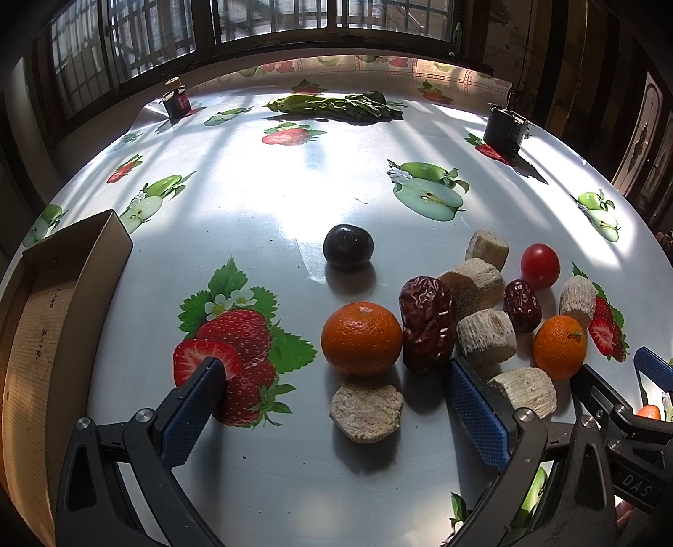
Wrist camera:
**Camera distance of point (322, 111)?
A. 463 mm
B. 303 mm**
B

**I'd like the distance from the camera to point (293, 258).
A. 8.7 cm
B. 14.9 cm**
B

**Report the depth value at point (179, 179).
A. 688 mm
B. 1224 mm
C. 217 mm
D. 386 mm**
C

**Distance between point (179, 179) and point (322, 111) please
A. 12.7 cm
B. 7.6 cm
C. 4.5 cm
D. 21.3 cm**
D

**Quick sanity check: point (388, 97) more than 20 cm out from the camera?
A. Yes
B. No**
A

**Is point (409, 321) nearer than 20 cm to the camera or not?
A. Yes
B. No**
A

